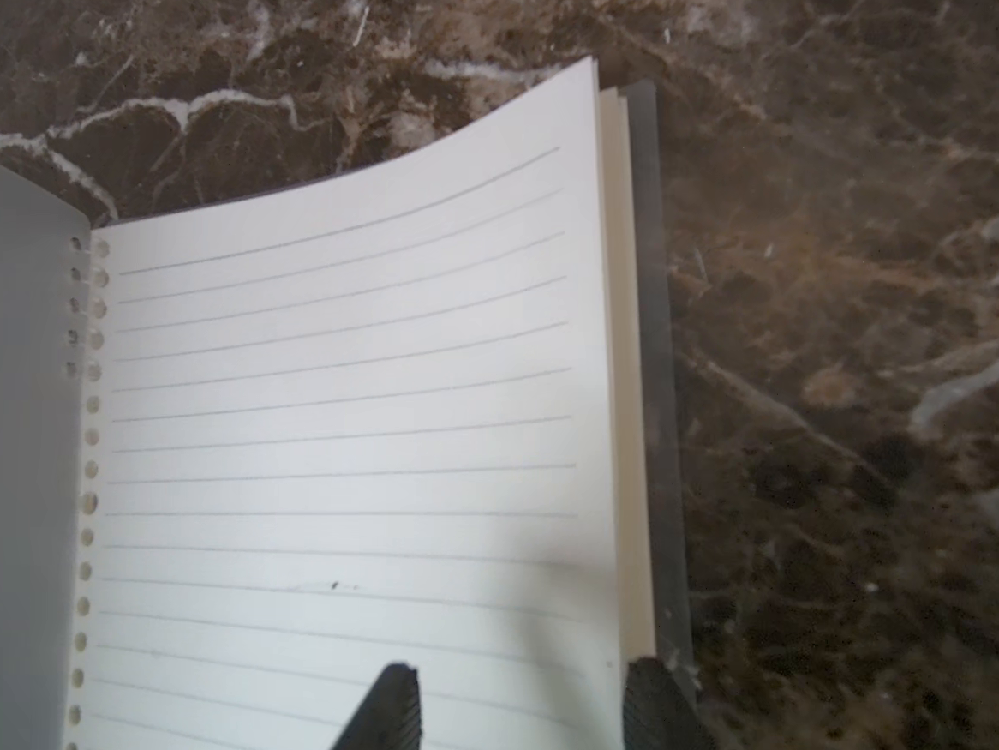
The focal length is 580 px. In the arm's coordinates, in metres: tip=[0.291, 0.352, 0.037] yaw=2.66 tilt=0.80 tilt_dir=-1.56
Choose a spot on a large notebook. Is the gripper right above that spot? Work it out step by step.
Large notebook: pixel (126, 478)
Spot straight below the gripper: (575, 656)
Offset right in the image ~ -0.146 m
Offset up in the image ~ 0.034 m
Image right, in the arm's axes = (cos(yaw), sin(yaw)) = (cos(2.66), sin(2.66)) = (-0.886, 0.463)
Image up, in the arm's axes = (-sin(yaw), cos(yaw)) = (-0.463, -0.886)
Move = offset right * image right + offset up * image up = -0.146 * (-0.886, 0.463) + 0.034 * (-0.463, -0.886) = (0.114, -0.098) m
New position = tip + move = (0.291, 0.352) + (0.114, -0.098) = (0.405, 0.254) m
Length of the move = sqrt(0.114**2 + (-0.098)**2) = 0.150 m
Lined up (within 0.02 m)? 0.150 >= 0.02, so no
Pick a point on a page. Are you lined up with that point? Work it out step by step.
Page: pixel (349, 475)
Spot straight below the gripper: (575, 656)
Offset right in the image ~ -0.057 m
Offset up in the image ~ 0.034 m
Image right, in the arm's axes = (cos(yaw), sin(yaw)) = (cos(2.66), sin(2.66)) = (-0.886, 0.463)
Image up, in the arm's axes = (-sin(yaw), cos(yaw)) = (-0.463, -0.886)
Move = offset right * image right + offset up * image up = -0.057 * (-0.886, 0.463) + 0.034 * (-0.463, -0.886) = (0.035, -0.057) m
New position = tip + move = (0.291, 0.352) + (0.035, -0.057) = (0.326, 0.295) m
Length of the move = sqrt(0.035**2 + (-0.057)**2) = 0.067 m
Lined up (within 0.02 m)? 0.067 >= 0.02, so no
